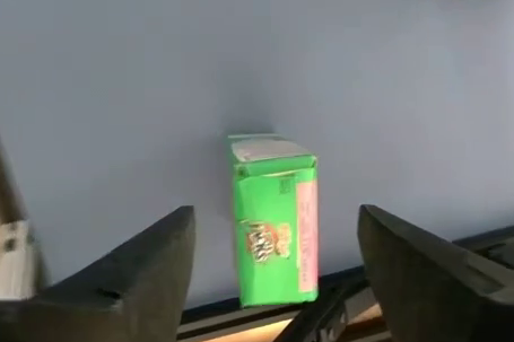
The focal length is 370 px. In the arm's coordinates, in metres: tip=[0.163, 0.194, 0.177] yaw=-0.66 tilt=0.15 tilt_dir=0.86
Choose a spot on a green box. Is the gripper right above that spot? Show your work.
Green box: pixel (273, 165)
Going straight down, the gripper lands at: (269, 175)
Offset right in the image ~ 0.002 m
Offset up in the image ~ 0.004 m
Image right, in the arm's axes = (cos(yaw), sin(yaw)) = (cos(-0.66), sin(-0.66)) = (0.790, -0.613)
Image up, in the arm's axes = (-sin(yaw), cos(yaw)) = (0.613, 0.790)
Move = offset right * image right + offset up * image up = 0.002 * (0.790, -0.613) + 0.004 * (0.613, 0.790) = (0.004, 0.002) m
Target = tip + move = (0.163, 0.194) + (0.004, 0.002) = (0.167, 0.196) m
Distance to move = sqrt(0.004**2 + 0.002**2) = 0.004 m
Lined up (within 0.02 m)? 0.004 < 0.02, so yes
